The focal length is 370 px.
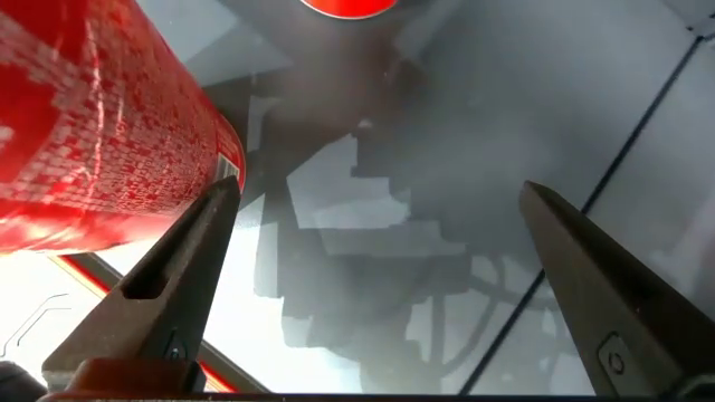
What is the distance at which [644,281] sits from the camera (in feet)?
0.26

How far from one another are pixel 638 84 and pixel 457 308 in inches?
7.07

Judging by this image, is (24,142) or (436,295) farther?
(436,295)

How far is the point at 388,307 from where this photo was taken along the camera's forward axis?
0.599ft

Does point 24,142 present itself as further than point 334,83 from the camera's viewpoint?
No

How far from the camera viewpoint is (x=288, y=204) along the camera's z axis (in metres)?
0.18

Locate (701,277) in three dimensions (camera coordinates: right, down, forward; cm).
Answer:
(19.9, 4.5, 21.0)

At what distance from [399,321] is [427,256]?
0.04 meters

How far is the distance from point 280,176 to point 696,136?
0.25m

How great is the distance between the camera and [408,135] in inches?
7.82

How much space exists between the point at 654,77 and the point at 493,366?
202 mm

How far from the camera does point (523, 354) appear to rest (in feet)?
0.62

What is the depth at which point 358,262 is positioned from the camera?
184 mm

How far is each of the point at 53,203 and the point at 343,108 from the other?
0.15 metres

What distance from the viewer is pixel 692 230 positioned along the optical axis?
0.21m

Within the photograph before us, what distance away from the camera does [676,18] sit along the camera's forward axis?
0.22 meters

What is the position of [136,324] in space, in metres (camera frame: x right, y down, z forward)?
(-0.041, 0.023, 0.068)

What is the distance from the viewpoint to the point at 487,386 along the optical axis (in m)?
0.18

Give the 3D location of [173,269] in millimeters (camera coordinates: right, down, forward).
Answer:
(-42, 16, 83)

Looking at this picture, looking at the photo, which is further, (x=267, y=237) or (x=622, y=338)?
(x=267, y=237)

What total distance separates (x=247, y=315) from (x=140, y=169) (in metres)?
0.11
